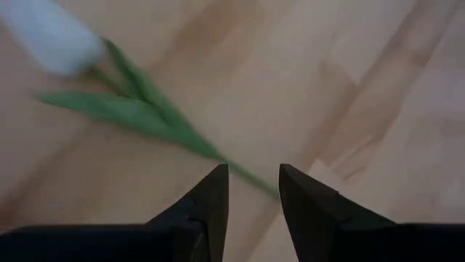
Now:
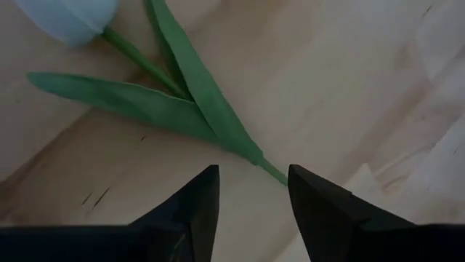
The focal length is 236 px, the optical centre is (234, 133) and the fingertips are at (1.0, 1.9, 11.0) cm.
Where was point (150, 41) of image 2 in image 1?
[118, 77]
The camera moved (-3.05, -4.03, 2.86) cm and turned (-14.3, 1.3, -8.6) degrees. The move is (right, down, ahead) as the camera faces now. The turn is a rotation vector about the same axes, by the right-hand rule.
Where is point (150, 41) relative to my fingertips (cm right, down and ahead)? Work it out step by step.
In image 1: (118, 77)
Lens distortion: small
Without the rotation = (118, 77) rotated by (14.3, -1.3, 8.6) degrees = (114, -12)
Shift in y = -12 - 41 = -53 px
Pixels from centre = -12 - 133 = -145 px
Depth = (focal length × move down - pixels from centre × move ahead) / shift = (236 × (-4.03) - (-145) × 2.86) / (-53) = (-951.08 - (-414.7)) / (-53) = -536.38 / (-53) = 10.1 cm
Right of the camera = (x - centre x) × depth / focal length = (150 - 234) × 10.1 / 236 = -3.6 cm
Down from the camera = (y - centre y) × depth / focal length = (41 - 133) × 10.1 / 236 = -3.9 cm
Offset = (right, down, depth) - fingertips = (-3.6, -3.9, 10.1) - (1.0, 1.9, 11.0) = (-4.6, -5.8, -0.9) cm
If I closed now, would that point be between the fingertips? no
